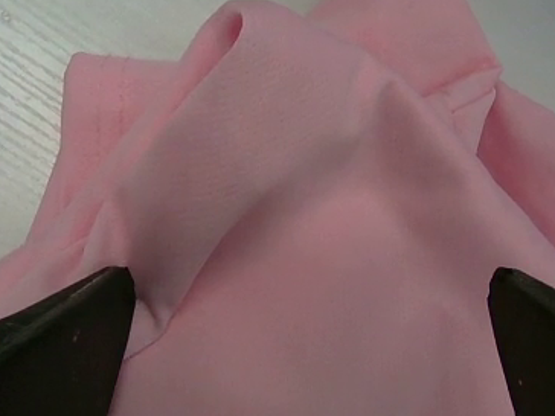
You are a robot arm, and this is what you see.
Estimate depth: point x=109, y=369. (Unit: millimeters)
136 millimeters or so.
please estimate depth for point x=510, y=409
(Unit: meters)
Roughly 0.171 meters.
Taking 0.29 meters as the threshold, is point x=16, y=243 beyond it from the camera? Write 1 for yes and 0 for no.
0
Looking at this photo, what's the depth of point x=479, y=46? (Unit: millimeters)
Depth: 190 millimeters.
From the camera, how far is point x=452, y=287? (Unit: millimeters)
Point x=452, y=287 sits about 170 millimeters away.
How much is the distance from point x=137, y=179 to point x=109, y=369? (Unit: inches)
~1.7 inches
